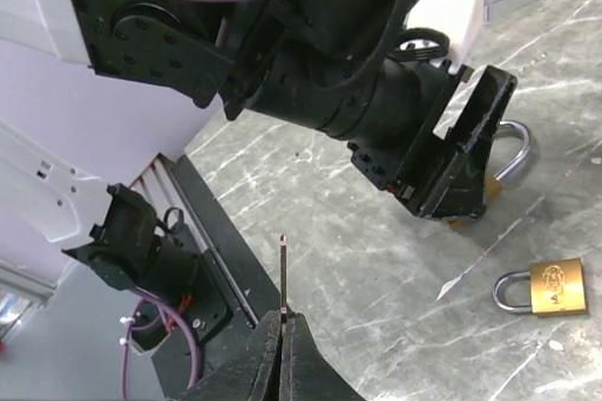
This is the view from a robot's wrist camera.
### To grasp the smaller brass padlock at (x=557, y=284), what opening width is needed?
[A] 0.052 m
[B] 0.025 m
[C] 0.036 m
C

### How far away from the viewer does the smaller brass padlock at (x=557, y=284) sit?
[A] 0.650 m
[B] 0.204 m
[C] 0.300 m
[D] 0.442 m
C

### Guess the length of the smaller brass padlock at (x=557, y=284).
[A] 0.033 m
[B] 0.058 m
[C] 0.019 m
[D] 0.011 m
B

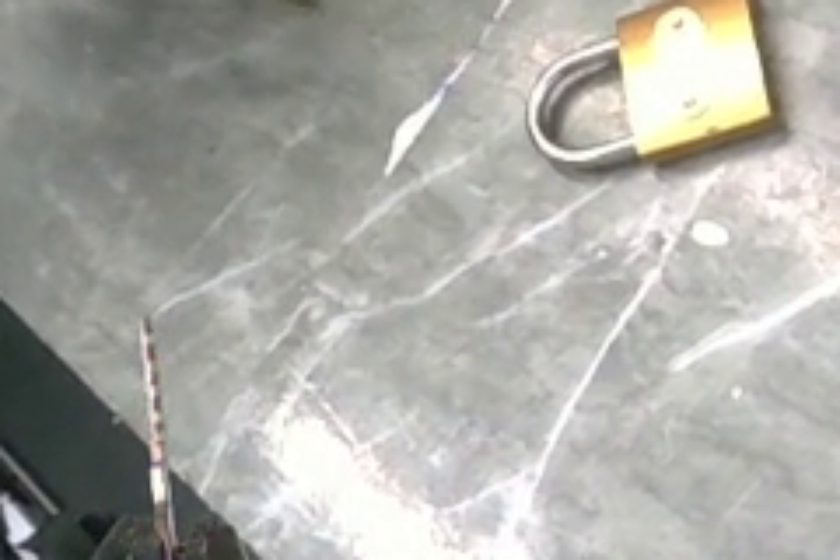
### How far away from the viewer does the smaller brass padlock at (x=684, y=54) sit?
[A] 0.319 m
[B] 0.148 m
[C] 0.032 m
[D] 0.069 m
A

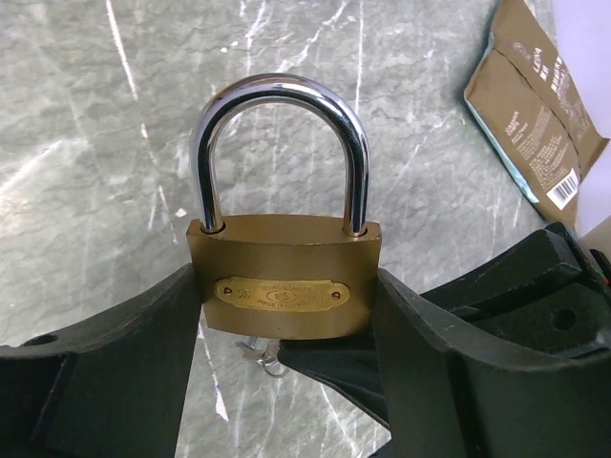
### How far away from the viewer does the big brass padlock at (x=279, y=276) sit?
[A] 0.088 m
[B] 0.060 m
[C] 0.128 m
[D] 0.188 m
C

